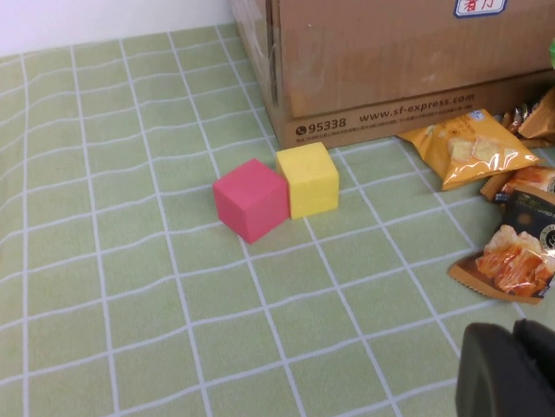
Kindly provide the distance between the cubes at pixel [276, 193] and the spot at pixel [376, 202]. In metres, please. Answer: 0.083 metres
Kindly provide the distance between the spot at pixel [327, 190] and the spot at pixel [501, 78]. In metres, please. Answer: 0.173 metres
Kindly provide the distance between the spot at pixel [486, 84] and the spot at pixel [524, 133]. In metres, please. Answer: 0.049 metres
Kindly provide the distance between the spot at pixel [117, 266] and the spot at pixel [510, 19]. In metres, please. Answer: 0.327 metres
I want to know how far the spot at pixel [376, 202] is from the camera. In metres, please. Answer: 0.433 metres
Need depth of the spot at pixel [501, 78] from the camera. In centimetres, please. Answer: 46.0 centimetres
